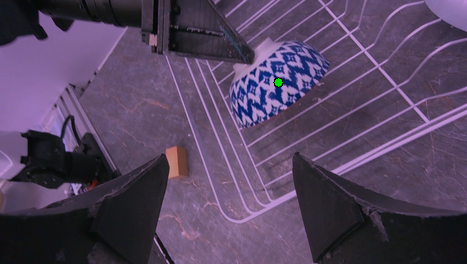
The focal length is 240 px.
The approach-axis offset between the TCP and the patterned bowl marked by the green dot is 8.4 cm.
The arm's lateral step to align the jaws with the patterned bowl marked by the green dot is 4.2 cm right.
